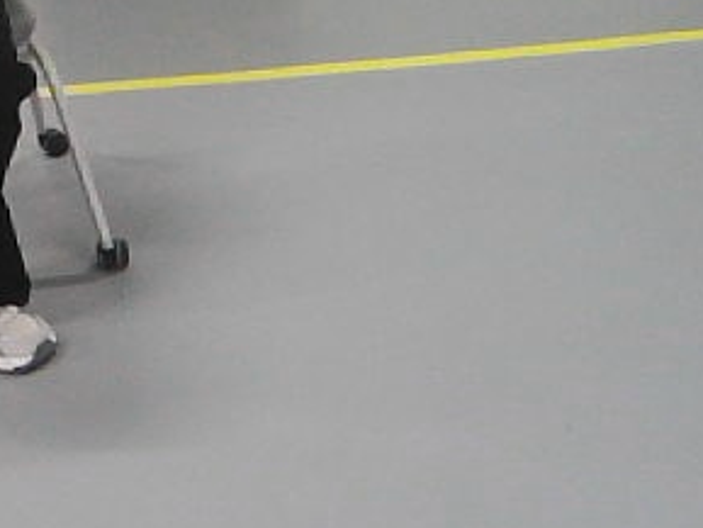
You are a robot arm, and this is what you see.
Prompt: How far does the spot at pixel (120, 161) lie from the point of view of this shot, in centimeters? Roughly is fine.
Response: 227 cm

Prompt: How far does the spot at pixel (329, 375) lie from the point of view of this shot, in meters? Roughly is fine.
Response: 1.62 m

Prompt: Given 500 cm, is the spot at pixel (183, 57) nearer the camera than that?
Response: Yes

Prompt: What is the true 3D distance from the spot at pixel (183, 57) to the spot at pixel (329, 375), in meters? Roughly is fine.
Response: 1.28 m

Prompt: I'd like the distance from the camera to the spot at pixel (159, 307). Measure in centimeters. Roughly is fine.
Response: 182 cm

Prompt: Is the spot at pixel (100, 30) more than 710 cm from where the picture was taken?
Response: No

